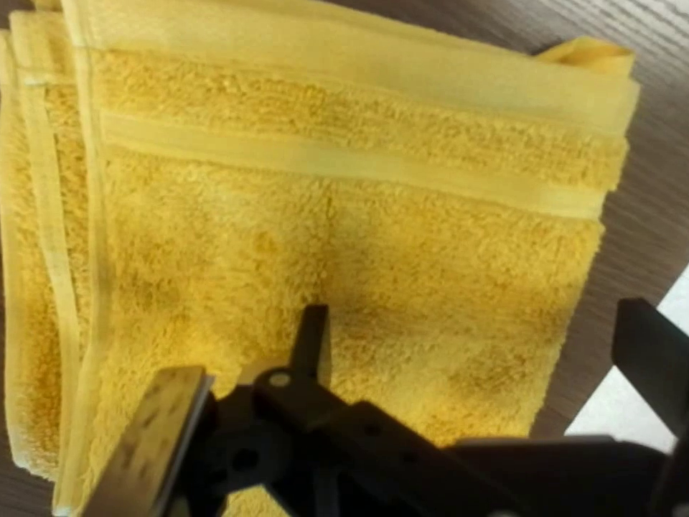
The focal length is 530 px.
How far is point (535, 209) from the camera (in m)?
0.153
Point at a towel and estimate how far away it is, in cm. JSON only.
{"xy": [371, 245], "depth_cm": 15.3}
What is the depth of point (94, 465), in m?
0.167
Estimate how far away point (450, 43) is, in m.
0.141
